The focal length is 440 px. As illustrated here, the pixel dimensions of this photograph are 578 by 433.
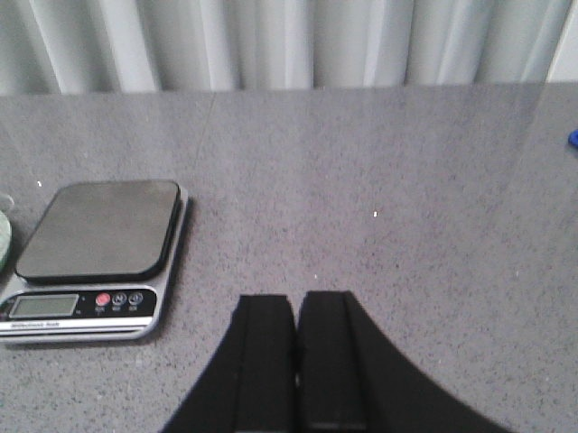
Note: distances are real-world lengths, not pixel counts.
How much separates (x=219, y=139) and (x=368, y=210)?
0.838 ft

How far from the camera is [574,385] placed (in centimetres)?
35.3

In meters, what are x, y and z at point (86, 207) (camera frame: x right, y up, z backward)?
(-0.215, -0.001, -0.481)

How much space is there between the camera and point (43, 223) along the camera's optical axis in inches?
18.21

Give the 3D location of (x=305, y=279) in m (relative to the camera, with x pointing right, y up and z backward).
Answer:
(0.020, -0.073, -0.443)

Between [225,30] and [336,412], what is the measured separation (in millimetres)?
730

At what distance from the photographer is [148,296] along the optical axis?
40.4 cm

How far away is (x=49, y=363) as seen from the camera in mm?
380

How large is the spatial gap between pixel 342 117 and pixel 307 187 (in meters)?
0.18

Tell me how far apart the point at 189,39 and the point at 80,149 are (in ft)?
0.85

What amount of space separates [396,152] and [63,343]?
45.4 centimetres

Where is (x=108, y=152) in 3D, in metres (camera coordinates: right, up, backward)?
(-0.250, 0.075, -0.631)

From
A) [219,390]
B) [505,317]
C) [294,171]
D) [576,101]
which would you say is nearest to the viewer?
[219,390]

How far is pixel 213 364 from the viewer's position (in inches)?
3.27

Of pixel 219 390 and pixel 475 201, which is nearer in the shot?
pixel 219 390

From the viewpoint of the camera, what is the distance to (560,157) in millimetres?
590

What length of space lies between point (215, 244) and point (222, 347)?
15.79 inches

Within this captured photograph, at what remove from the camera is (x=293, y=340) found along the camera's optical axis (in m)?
0.09

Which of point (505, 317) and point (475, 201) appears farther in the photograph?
point (475, 201)

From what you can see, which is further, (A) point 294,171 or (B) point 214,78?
(B) point 214,78

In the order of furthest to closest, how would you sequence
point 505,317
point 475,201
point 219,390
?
point 475,201, point 505,317, point 219,390

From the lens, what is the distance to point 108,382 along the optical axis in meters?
0.37

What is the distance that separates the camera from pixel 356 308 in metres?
0.10
